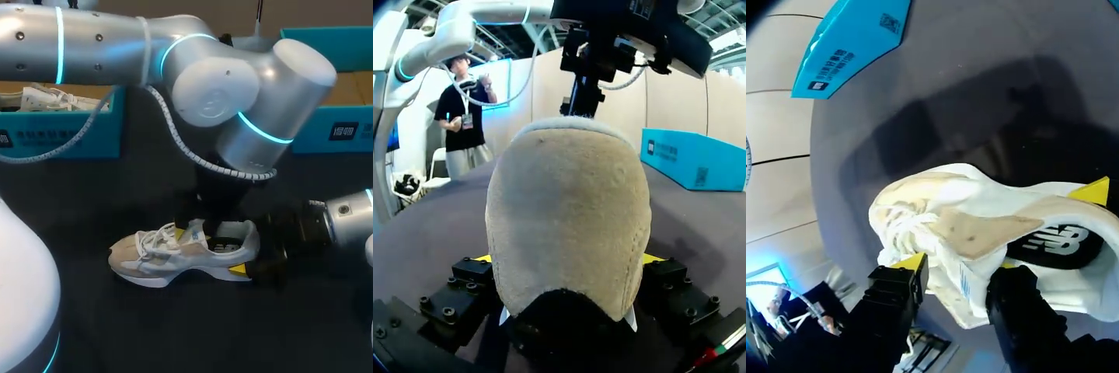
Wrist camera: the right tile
Relative to the camera, point <1022, 158> sits at a depth of 0.15m.
The picture puts point <947, 152> at a depth of 0.19m.
From the viewpoint of this photo, point <835, 258> is 0.57m away.
